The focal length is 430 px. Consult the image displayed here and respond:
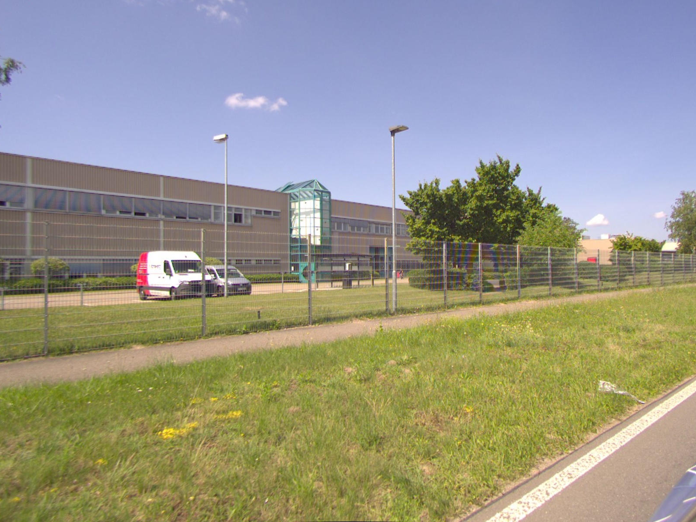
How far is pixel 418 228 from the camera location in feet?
92.3

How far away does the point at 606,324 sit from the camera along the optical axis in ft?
33.5

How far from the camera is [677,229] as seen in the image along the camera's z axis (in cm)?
4266

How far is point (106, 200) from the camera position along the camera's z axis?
122 ft

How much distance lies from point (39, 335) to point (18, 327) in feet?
2.18

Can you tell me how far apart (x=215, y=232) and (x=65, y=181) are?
13.4 meters

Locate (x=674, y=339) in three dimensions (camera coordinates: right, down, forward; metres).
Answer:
(6.15, 1.42, 8.07)

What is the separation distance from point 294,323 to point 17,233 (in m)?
33.4

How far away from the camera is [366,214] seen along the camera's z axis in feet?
199

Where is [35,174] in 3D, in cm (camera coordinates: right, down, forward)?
(-2431, -647, 3385)

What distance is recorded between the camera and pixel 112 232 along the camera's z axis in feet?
124

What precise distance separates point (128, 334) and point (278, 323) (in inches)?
114

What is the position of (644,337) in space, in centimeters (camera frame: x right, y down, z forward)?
(576, 143, 830)

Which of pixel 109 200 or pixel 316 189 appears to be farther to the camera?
pixel 316 189

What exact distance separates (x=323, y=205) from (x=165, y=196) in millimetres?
20039

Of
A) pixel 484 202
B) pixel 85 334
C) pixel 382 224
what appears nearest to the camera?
pixel 85 334

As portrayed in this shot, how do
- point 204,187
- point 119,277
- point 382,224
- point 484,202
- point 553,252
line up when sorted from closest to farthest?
point 553,252, point 484,202, point 119,277, point 204,187, point 382,224

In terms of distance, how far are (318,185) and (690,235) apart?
38.8 metres

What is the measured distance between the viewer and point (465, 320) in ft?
31.3

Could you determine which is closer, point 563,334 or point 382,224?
point 563,334

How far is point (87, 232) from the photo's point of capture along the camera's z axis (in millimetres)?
36353

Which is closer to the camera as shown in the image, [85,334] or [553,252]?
[85,334]

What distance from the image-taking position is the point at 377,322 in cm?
1039
